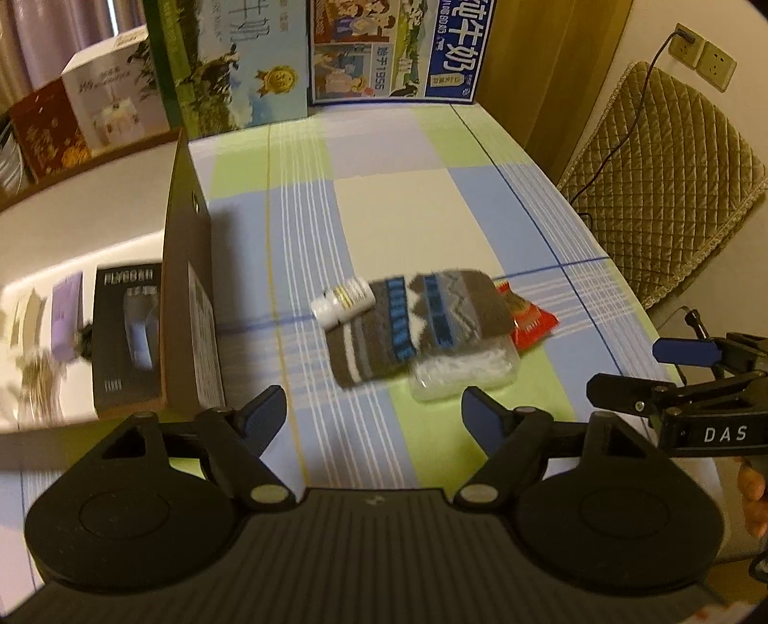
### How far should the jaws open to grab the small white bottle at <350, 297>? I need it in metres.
0.026 meters

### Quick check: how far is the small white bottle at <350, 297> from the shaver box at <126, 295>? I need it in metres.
0.175 meters

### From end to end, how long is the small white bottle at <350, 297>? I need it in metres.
0.047 meters

